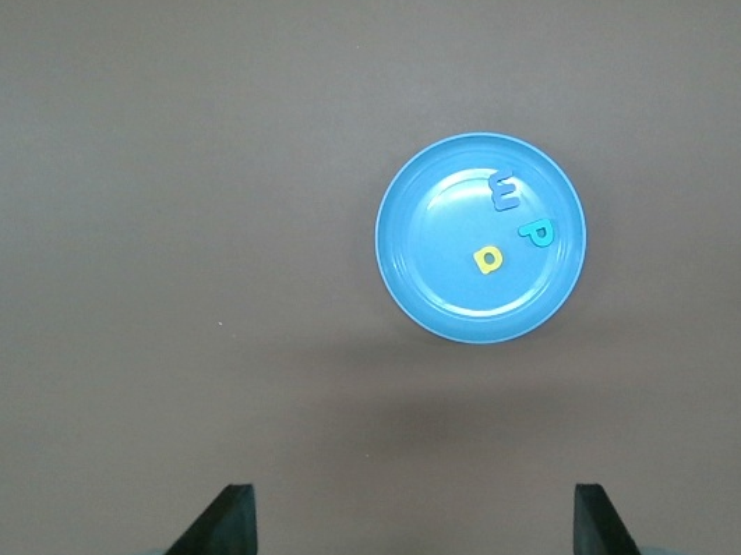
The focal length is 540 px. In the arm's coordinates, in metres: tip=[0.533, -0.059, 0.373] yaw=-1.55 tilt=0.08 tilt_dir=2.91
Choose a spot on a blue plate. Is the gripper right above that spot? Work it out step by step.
Blue plate: pixel (482, 223)
Where the gripper would land: (448, 291)
Error right in the image ≈ 0.033 m
Error up in the image ≈ 0.065 m
Image right, in the arm's axes = (cos(yaw), sin(yaw)) = (cos(-1.55), sin(-1.55)) = (0.021, -1.000)
Image up, in the arm's axes = (-sin(yaw), cos(yaw)) = (1.000, 0.021)
Move = error right * image right + error up * image up = 0.033 * (0.021, -1.000) + 0.065 * (1.000, 0.021) = (0.066, -0.032) m
New position = tip + move = (0.533, -0.059) + (0.066, -0.032) = (0.599, -0.091) m
Length of the move = sqrt(0.066^2 + (-0.032)^2) = 0.073 m
Lined up (within 0.02 m)? 0.073 >= 0.02, so no
